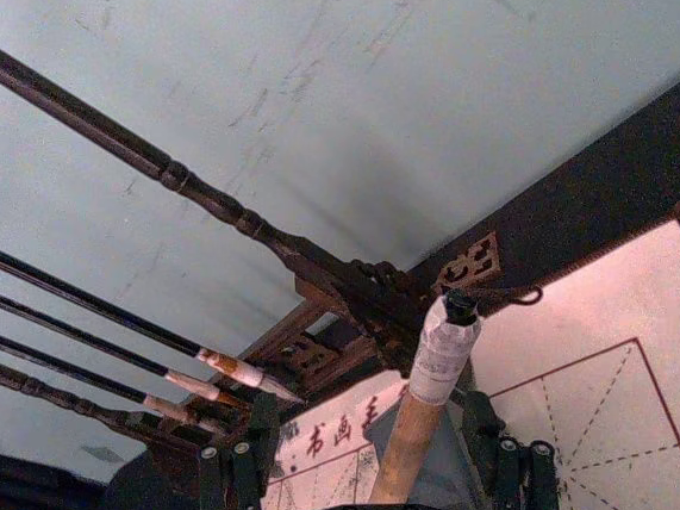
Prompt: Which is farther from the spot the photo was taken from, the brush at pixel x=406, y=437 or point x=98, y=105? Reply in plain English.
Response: Of the brush at pixel x=406, y=437 and point x=98, y=105, the one with the larger depth is point x=98, y=105.

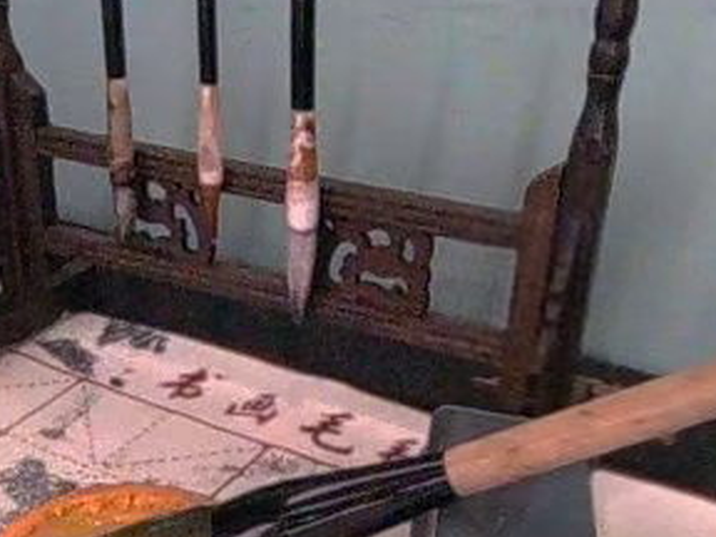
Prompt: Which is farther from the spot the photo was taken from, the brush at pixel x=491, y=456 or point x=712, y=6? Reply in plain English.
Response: Of the brush at pixel x=491, y=456 and point x=712, y=6, the one with the larger depth is point x=712, y=6.

